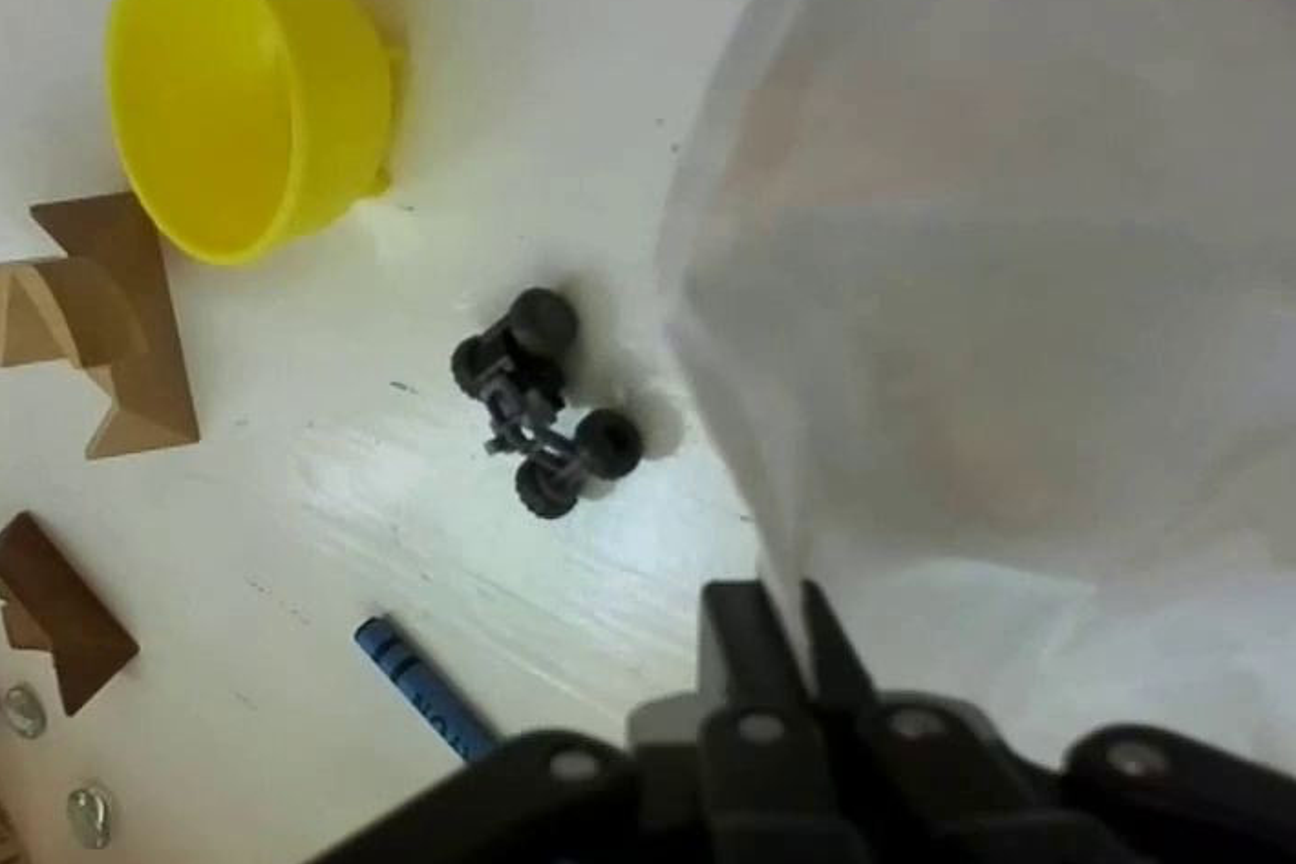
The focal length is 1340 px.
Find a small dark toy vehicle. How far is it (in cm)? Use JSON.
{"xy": [509, 358], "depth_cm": 24.8}
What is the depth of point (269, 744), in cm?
37.8
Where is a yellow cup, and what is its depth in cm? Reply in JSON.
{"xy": [265, 33], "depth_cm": 25.7}
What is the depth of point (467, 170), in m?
0.260
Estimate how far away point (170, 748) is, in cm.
41.7
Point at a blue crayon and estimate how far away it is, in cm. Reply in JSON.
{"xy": [403, 660], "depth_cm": 31.6}
